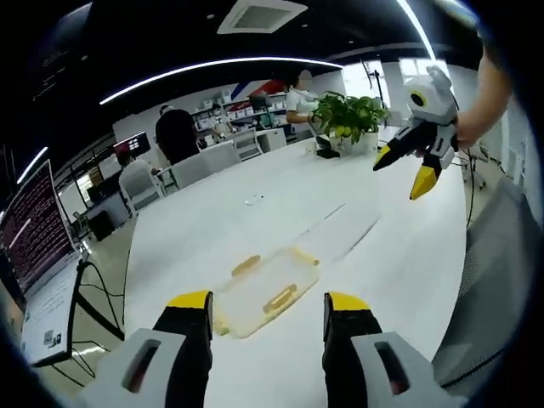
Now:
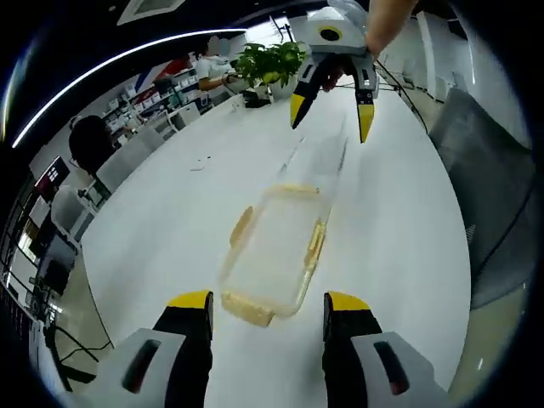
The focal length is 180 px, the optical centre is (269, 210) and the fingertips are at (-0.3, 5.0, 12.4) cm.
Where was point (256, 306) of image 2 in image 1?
[222, 323]
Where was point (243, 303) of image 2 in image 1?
[216, 318]
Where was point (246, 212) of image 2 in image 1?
[251, 258]
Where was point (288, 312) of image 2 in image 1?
[239, 336]
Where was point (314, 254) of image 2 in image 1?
[277, 308]
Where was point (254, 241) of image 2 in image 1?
[249, 281]
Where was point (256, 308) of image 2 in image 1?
[222, 323]
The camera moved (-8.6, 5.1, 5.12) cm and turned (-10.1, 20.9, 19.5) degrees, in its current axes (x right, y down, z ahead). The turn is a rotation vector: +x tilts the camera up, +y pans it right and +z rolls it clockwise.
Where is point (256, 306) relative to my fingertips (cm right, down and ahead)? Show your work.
Match in image 1: (222, 323)
Lens distortion: noticeable, but triangulation still works here
With the camera's turn undone = (222, 323) rotated by (10.1, -20.9, -19.5) degrees = (191, 314)
Parallax in x = 191 - 256 = -65 px
Pixels from centre = 191 - 269 = -78 px
Depth = (focal length · move right - pixels from centre · move ahead) / parallax = (180 · (-8.6) - (-78) · 5.12) / (-65) = (-1548 - (-399.36)) / (-65) = -1148.64 / (-65) = 17.7 cm
Right of the camera ≈ -1.4 cm
Down from the camera ≈ 10.5 cm
From the fingertips = (right, down, depth) - fingertips = (-1.4, 10.5, 17.7) - (-0.3, 5.0, 12.4) = (-1.1, 5.5, 5.3) cm
Between the fingers? no
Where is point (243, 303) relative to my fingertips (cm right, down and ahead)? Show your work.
Match in image 1: (216, 318)
Lens distortion: noticeable, but triangulation still works here
With the camera's turn undone = (216, 318) rotated by (10.1, -20.9, -19.5) degrees = (183, 314)
Parallax in x = 183 - 243 = -60 px
Pixels from centre = 183 - 269 = -86 px
Depth = (focal length · move right - pixels from centre · move ahead) / parallax = (180 · (-8.6) - (-86) · 5.12) / (-60) = (-1548 - (-440.32)) / (-60) = -1107.68 / (-60) = 18.5 cm
Right of the camera ≈ -2.9 cm
Down from the camera ≈ 10.5 cm
From the fingertips = (right, down, depth) - fingertips = (-2.9, 10.5, 18.5) - (-0.3, 5.0, 12.4) = (-2.6, 5.5, 6.1) cm
Between the fingers? no
